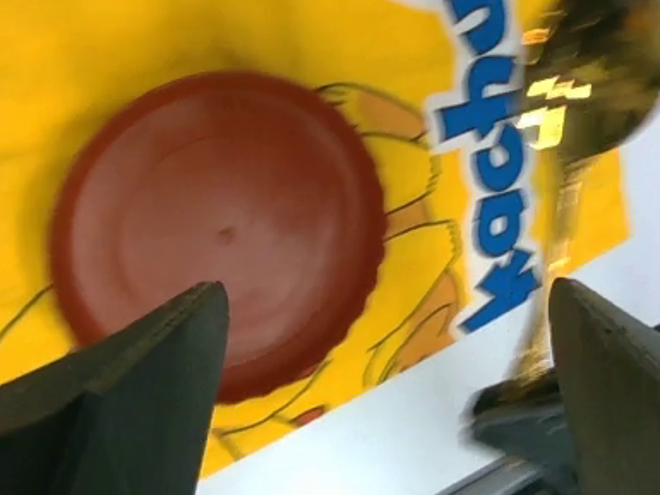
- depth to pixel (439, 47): 39 centimeters.
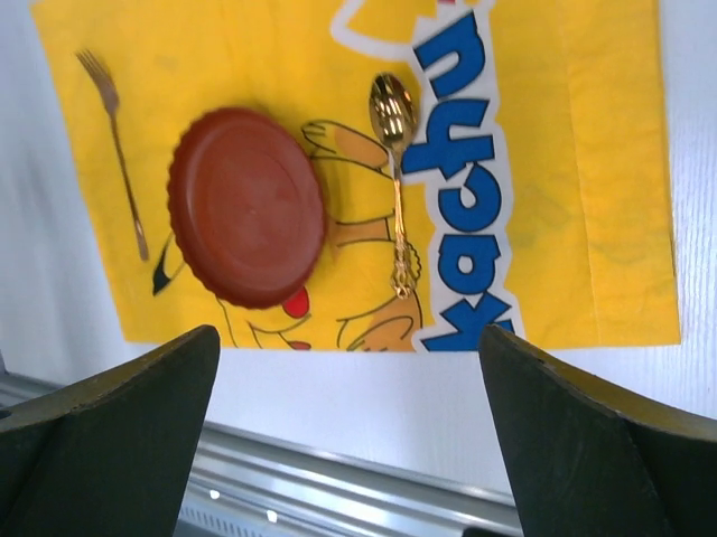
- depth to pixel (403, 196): 33 centimeters.
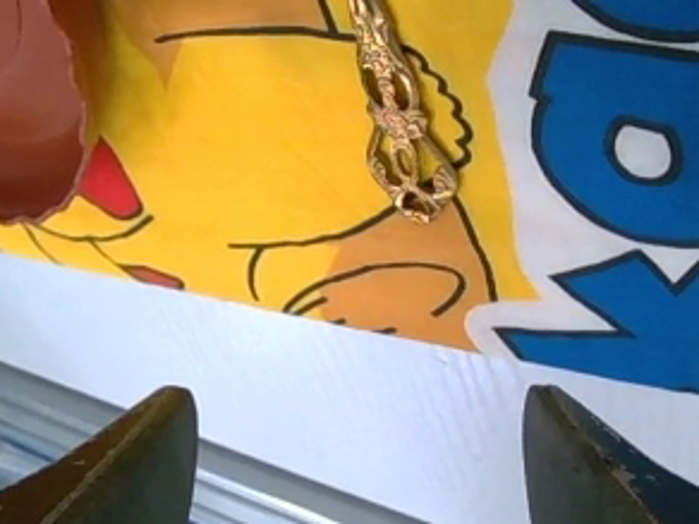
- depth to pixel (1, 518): 9 centimeters.
